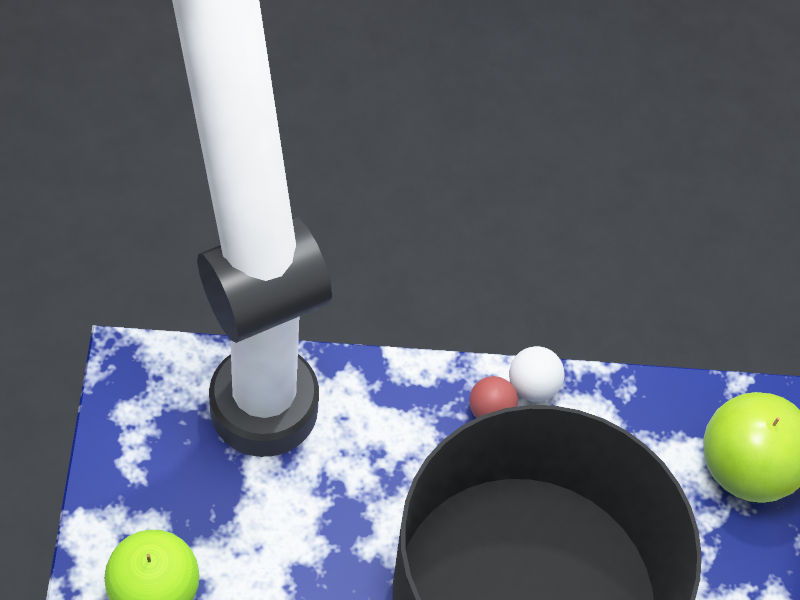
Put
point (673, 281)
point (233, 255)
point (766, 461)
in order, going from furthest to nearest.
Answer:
1. point (673, 281)
2. point (766, 461)
3. point (233, 255)

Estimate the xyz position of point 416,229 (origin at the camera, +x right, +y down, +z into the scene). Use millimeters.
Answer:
(23, -100, 2096)

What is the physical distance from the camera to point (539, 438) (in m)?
1.059

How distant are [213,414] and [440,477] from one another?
0.179 metres

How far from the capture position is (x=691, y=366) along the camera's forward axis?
2015 mm

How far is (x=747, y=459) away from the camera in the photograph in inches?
42.16

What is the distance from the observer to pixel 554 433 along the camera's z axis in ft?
3.448

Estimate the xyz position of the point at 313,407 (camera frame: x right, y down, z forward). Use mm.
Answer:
(-65, 80, 1101)

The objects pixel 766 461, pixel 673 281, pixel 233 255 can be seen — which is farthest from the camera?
pixel 673 281

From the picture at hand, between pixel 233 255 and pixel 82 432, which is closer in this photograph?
pixel 233 255

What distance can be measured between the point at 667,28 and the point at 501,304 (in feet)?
1.951

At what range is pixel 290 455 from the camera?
3.658ft

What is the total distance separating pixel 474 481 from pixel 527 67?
1.274 meters

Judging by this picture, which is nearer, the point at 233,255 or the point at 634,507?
the point at 233,255

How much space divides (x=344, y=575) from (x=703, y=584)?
26.5cm

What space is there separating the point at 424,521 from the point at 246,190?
326 millimetres

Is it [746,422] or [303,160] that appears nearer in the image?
[746,422]

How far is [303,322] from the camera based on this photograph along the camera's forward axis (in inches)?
78.83

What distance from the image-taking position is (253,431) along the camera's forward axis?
1.084 metres

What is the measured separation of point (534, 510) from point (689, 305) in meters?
1.021

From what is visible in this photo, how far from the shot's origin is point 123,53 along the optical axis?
7.281 ft

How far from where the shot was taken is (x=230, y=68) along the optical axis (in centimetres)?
82.7

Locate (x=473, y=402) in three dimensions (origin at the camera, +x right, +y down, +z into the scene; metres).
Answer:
(0.056, 0.078, 1.122)
